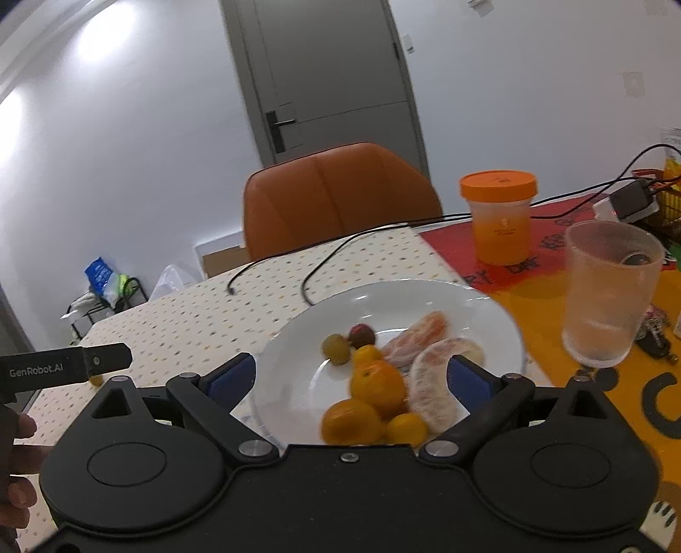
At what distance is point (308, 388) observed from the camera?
251mm

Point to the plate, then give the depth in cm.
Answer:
[426, 298], 29.4 cm

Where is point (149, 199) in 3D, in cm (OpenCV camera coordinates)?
(-115.4, -46.7, 152.3)

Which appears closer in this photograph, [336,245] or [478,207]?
[478,207]

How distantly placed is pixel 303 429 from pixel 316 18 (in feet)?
6.04

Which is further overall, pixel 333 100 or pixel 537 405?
pixel 333 100

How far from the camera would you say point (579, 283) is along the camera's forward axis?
0.597ft

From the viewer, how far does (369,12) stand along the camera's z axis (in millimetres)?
1270

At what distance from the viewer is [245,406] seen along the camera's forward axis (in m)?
0.26

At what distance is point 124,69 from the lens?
3.800 ft

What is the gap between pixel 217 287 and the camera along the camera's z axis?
51.4cm

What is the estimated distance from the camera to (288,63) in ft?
4.44

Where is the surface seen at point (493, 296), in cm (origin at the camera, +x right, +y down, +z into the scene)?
(15.7, 1.7, 32.1)

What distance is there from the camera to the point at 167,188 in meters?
1.52

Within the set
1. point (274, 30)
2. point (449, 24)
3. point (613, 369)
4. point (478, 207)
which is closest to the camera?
point (613, 369)

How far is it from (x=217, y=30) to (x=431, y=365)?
1.88m

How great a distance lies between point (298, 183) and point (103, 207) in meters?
1.62

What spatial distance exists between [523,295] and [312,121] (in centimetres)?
152.1
